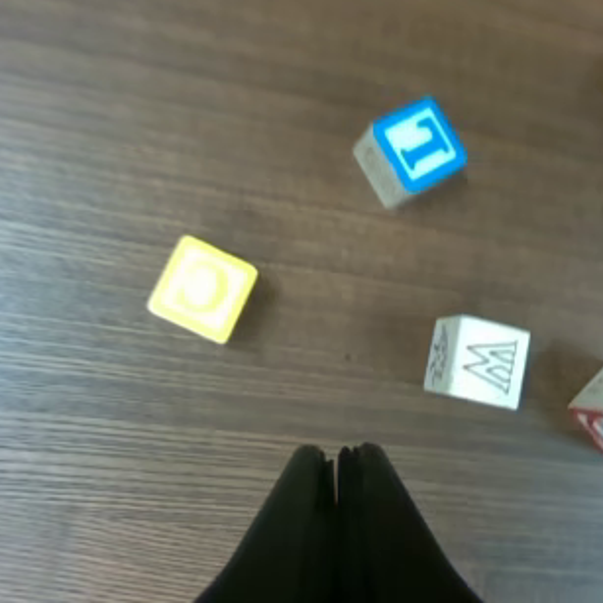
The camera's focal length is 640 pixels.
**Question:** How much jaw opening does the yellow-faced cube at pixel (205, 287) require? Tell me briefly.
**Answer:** Just about 3.3 centimetres.

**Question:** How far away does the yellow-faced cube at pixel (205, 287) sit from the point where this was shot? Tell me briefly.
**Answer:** The camera is 23.9 centimetres from the yellow-faced cube at pixel (205, 287).

